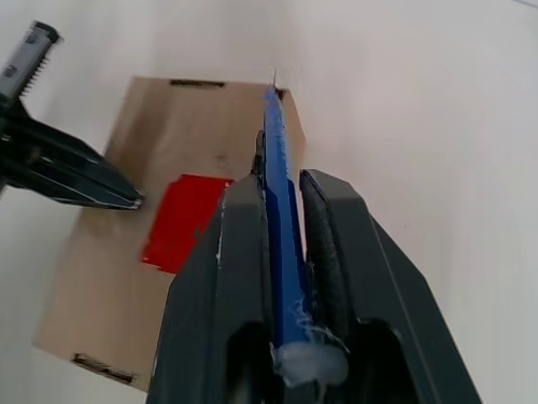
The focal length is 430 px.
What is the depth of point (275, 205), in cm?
8.0
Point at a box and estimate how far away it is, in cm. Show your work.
Location: (179, 127)
Edge pixels: (93, 371), (207, 82)
Size in the image = sqrt((207 - 93)^2 + (371 - 82)^2) = 311 px
Physical size: about 14.6 cm
Distance = focal length * physical size / size in the image = 430 * 14.6 / 311 = 20.2 cm
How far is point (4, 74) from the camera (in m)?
0.209
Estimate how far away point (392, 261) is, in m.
0.066
